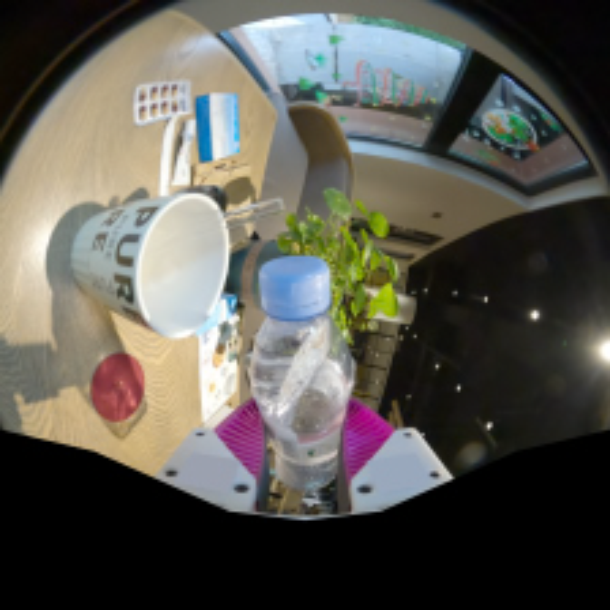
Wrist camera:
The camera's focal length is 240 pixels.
Q: What's the depth to pixel [148, 151], in metres? Tell me briefly.
A: Approximately 0.17 m.
Q: Looking at this photo, what's the depth of pixel [464, 216], in metres? Answer in a sentence.
A: The camera is 2.01 m from pixel [464, 216].
Q: In this picture, how far from the camera is pixel [232, 279], in metres? Answer in a sentence.
A: The camera is 0.39 m from pixel [232, 279].
Q: Taking 3 m as the threshold, is pixel [418, 328] beyond it from the camera? (yes/no)
A: Yes
Q: Distance of pixel [333, 170] from the lens, in metres? Tell me briefly.
A: Looks like 1.25 m.
Q: How much is the distance from pixel [181, 382] to pixel [333, 170], in metres? Tell me briefly.
A: Around 1.35 m, point to point.
Q: What is the distance between pixel [418, 328] and pixel [232, 279], measured point to point, in metres? Answer in a sentence.
A: It's about 5.15 m.
Q: Pixel [464, 216] from pixel [418, 235], distance, in metres? Tell me briefly.
A: Just about 1.63 m.
